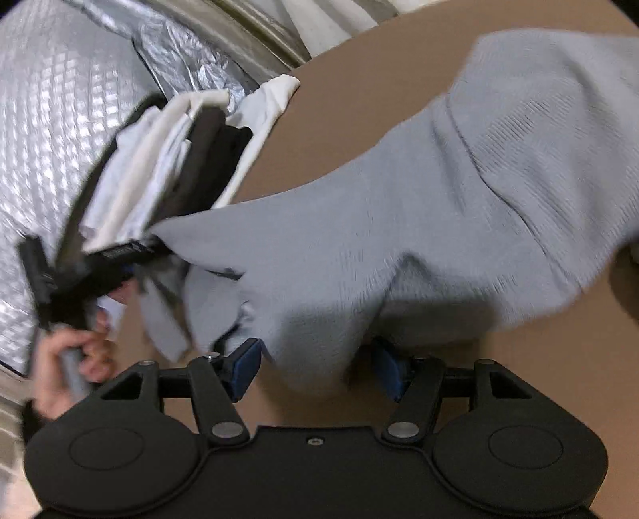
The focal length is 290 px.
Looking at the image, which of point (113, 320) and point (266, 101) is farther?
point (113, 320)

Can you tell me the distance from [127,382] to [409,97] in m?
0.33

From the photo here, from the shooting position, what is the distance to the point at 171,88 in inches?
39.80

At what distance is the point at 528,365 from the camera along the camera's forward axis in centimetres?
9.9

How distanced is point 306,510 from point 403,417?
0.03 meters

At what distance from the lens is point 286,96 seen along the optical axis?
534 millimetres

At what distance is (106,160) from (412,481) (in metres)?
1.20

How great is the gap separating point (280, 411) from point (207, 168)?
43.6 cm

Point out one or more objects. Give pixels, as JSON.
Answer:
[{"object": "garment", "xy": [419, 200]}]

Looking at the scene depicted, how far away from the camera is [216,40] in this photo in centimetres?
92.2

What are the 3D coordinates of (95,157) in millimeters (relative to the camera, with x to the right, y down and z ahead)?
(-765, -433, 777)

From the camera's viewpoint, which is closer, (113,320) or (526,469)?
(526,469)

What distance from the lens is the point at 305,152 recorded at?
35.7 cm

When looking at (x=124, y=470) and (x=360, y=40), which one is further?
(x=360, y=40)

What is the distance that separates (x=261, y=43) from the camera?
3.325ft

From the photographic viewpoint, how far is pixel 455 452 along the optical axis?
47 mm

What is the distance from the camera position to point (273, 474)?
45 mm

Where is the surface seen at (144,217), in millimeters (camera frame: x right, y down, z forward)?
(-276, -103, 428)
